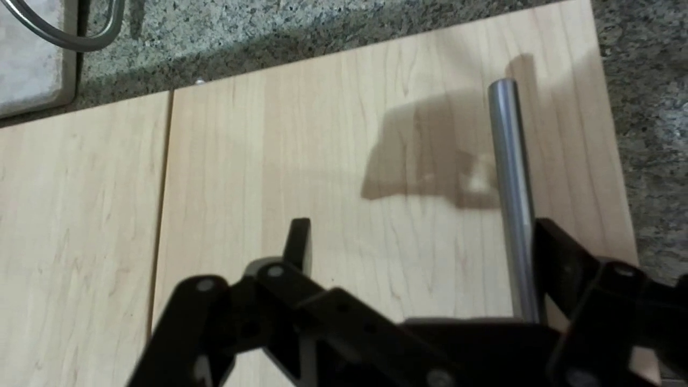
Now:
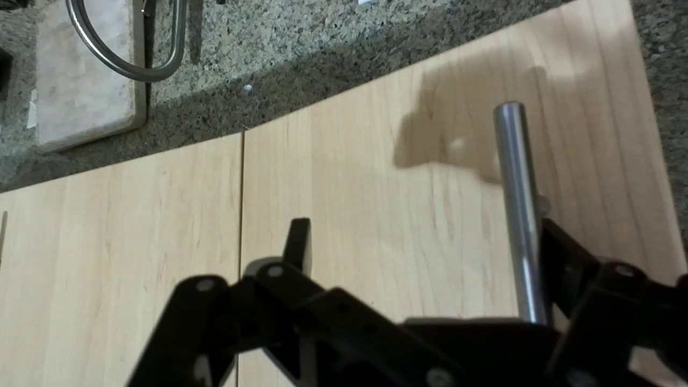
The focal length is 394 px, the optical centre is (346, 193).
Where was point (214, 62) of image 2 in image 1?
[156, 38]
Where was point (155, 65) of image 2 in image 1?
[88, 36]
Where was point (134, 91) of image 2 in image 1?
[61, 63]
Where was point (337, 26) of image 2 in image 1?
[293, 8]
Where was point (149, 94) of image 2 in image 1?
[80, 68]
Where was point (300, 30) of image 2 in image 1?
[252, 10]
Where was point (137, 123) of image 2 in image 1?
[64, 99]
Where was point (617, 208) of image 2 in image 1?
[580, 177]
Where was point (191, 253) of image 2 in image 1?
[99, 228]
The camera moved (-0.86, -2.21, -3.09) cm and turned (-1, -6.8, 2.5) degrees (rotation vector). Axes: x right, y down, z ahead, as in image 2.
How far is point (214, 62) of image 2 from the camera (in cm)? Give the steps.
In image 1: (156, 38)
Lens distortion: small
Without the rotation = (156, 38) rotated by (1, 6.8, -2.5) degrees = (203, 45)
Parallax in y = 45 - 62 = -17 px
Pixels from centre = 45 - 193 = -148 px
Depth = (focal length · move down - pixels from centre · move ahead) / parallax = (394 · (-2.21) - (-148) · (-3.09)) / (-17) = (-870.74 - 457.32) / (-17) = -1328.06 / (-17) = 78.1 cm
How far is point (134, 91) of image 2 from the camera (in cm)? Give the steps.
In image 1: (61, 63)
Lens distortion: small
Without the rotation = (61, 63) rotated by (1, 6.8, -2.5) degrees = (121, 76)
Parallax in y = 76 - 91 = -15 px
Pixels from centre = 76 - 193 = -117 px
Depth = (focal length · move down - pixels from centre · move ahead) / parallax = (394 · (-2.21) - (-117) · (-3.09)) / (-15) = (-870.74 - 361.53) / (-15) = -1232.27 / (-15) = 82.2 cm
